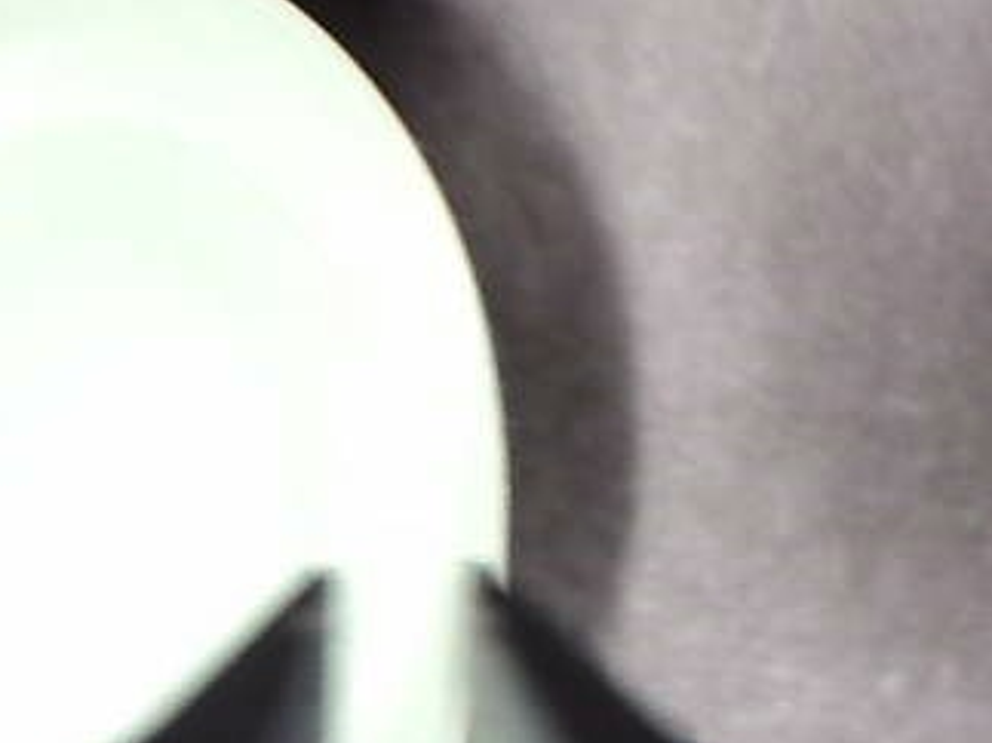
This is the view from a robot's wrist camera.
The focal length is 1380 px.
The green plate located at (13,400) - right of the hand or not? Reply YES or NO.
NO.

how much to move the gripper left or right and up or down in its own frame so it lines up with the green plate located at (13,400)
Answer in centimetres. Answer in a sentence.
The gripper should go 6.8 cm to the left and 2.6 cm down.

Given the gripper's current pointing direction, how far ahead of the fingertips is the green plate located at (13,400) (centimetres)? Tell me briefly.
About 11.6 cm, forward only.

